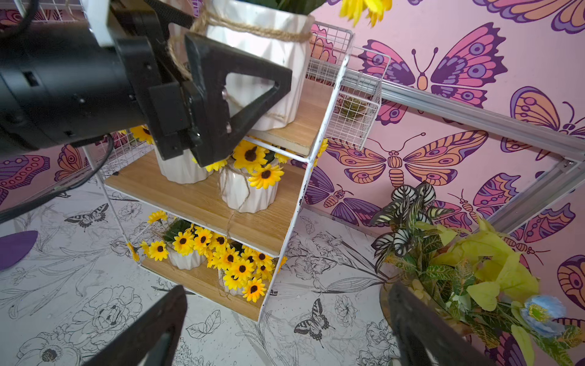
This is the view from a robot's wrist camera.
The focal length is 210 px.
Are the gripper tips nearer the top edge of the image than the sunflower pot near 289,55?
No.
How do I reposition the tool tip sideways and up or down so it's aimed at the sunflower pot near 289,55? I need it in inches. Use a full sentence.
Getting the TCP in line with the sunflower pot near 289,55 takes 0.0 inches right and 3.8 inches up.
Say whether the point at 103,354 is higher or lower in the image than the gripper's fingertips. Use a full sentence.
The point at 103,354 is lower in the image.
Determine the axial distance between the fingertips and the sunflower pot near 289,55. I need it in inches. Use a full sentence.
The forward offset of the sunflower pot near 289,55 from the gripper's fingertips along the tool axis is 4.9 inches.
